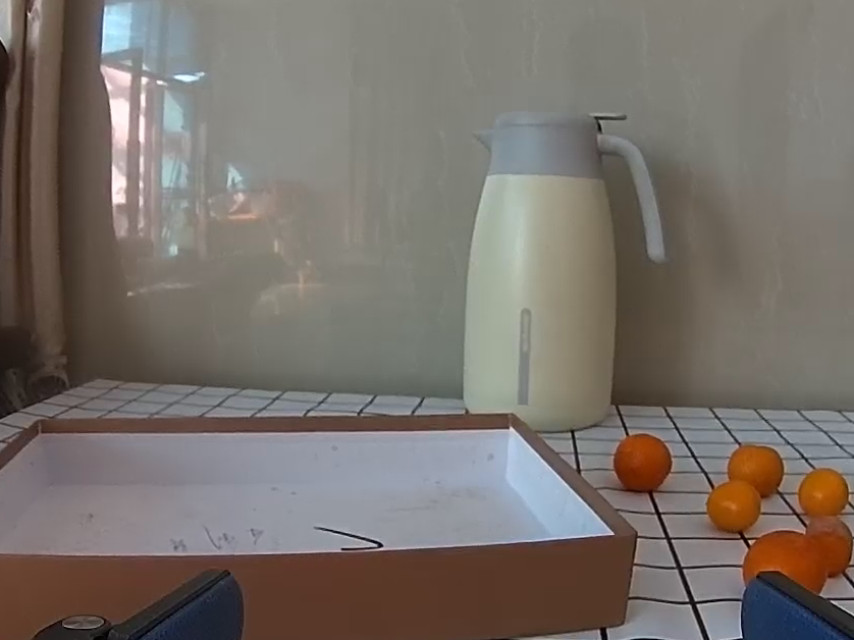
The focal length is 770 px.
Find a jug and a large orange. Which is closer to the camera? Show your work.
Jug: pixel (537, 354), depth: about 63.9 cm
Large orange: pixel (781, 551), depth: about 34.8 cm
Comparison: 34.8 < 63.9
Answer: large orange
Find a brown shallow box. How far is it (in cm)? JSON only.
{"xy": [113, 496], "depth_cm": 45.5}
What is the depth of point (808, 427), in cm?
68.6
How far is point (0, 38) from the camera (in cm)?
68.5
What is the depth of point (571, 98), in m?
0.74
